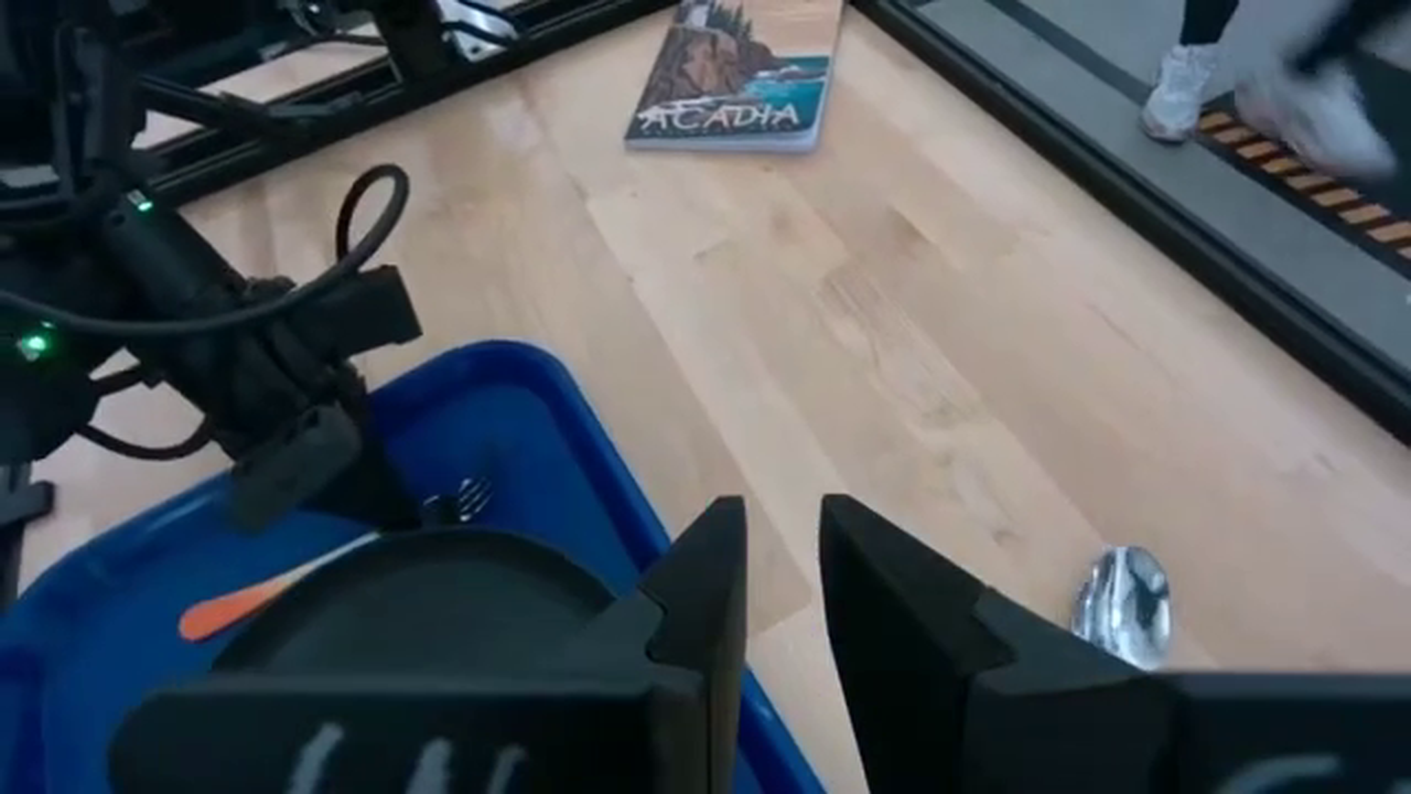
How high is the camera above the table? 0.356 meters.
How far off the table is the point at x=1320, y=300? 0.018 meters.
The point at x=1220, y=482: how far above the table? 0.000 meters.
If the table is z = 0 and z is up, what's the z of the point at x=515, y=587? 0.018 meters.
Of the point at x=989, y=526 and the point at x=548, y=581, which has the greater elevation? The point at x=548, y=581.
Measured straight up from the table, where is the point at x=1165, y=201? 0.017 meters.
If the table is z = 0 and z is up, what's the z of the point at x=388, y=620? 0.019 meters.
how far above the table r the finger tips 0.253 meters.
